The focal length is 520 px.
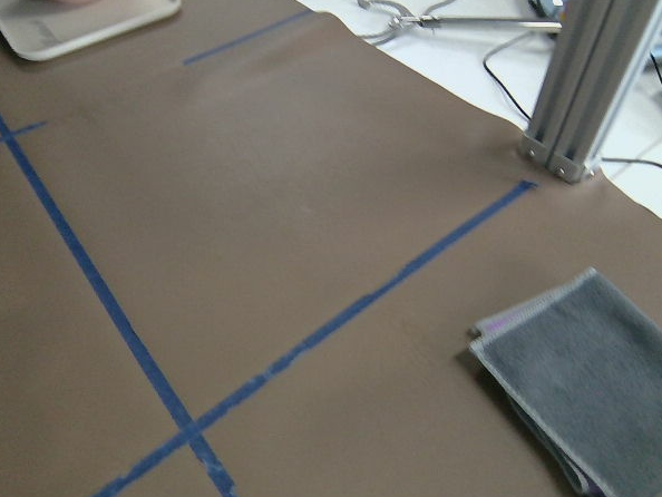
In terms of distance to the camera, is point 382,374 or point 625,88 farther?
point 625,88

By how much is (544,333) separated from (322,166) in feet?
0.810

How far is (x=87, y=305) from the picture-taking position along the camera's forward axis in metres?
0.400

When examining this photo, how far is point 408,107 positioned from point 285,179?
162 millimetres

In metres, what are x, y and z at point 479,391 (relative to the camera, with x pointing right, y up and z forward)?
(0.100, -0.096, 0.346)

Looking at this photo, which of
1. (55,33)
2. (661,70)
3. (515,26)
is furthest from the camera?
(515,26)

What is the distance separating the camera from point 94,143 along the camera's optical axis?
1.725ft

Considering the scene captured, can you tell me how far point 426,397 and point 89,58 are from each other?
56.0 centimetres

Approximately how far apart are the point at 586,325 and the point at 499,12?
67.7cm

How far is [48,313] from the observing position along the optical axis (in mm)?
397

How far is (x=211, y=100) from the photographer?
0.563 meters

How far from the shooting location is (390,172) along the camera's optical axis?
1.573 ft

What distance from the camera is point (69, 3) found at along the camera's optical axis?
708mm

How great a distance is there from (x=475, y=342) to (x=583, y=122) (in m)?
0.208

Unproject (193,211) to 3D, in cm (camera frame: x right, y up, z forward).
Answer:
(-12.2, 3.3, 46.0)

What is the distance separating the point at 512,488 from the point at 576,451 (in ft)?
0.146

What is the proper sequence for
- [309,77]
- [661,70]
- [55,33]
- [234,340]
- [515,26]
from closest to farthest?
[234,340] → [309,77] → [55,33] → [661,70] → [515,26]

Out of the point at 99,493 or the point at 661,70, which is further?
the point at 661,70

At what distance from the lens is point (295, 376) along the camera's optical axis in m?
0.358

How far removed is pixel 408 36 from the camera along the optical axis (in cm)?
81.1

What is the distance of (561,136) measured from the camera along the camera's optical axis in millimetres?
439

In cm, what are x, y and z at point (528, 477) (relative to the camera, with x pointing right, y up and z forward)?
(12.0, -13.9, 31.2)

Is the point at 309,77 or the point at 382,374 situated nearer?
the point at 382,374
